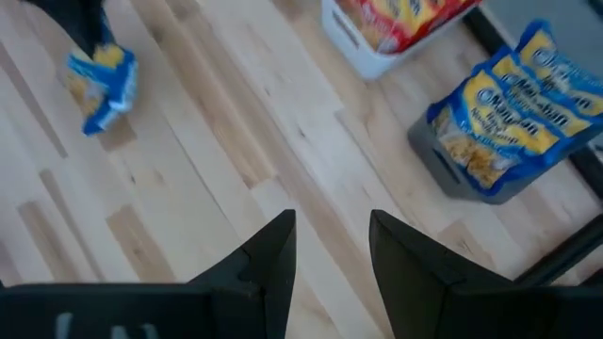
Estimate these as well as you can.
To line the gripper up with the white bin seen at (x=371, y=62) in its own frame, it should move 7 cm to the right and 5 cm up.
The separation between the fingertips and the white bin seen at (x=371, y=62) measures 32 cm.
